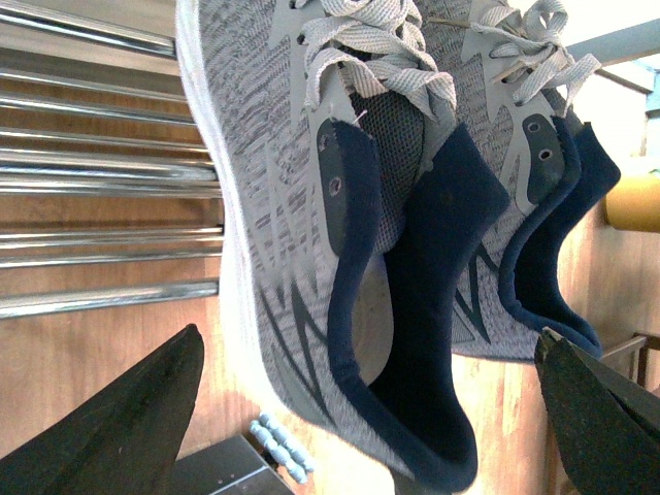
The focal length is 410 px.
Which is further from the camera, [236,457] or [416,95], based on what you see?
[236,457]

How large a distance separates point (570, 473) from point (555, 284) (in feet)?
0.412

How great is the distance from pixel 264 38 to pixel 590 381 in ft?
0.420

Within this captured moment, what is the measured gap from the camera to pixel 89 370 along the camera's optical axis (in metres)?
0.625

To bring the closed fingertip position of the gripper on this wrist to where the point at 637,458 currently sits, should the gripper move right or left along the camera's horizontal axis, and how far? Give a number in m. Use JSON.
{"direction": "right", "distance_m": 0.044}

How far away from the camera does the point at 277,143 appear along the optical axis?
0.413ft

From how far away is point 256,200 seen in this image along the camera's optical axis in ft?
0.433

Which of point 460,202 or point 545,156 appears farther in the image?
point 545,156

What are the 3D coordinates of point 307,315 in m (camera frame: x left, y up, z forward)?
(0.006, -0.018, 0.116)

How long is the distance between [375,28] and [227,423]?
2.566 feet

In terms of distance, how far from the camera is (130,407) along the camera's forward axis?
7.1 centimetres

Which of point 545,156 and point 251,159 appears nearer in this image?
point 251,159

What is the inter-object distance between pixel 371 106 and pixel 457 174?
3.3cm

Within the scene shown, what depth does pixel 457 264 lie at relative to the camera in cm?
12.6

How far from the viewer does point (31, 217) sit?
56.6 cm

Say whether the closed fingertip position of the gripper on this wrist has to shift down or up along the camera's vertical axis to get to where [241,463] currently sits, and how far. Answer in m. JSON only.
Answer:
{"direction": "down", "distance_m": 0.332}

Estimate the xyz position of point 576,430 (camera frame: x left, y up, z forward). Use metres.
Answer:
(-0.052, -0.037, 0.085)

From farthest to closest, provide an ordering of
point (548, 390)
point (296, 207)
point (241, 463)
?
point (241, 463)
point (296, 207)
point (548, 390)

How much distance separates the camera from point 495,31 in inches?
6.77

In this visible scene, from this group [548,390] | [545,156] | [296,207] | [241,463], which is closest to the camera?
[548,390]

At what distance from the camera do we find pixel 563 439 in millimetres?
89

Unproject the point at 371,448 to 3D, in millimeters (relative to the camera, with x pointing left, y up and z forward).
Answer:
(-11, -52, 109)

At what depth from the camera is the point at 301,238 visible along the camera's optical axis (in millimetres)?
118

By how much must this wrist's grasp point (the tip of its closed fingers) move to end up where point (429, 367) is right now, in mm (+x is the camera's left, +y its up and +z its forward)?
(-23, -16, 30)

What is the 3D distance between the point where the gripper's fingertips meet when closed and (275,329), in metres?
0.035

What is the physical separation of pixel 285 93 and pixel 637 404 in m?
0.113

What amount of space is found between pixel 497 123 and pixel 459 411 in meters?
0.123
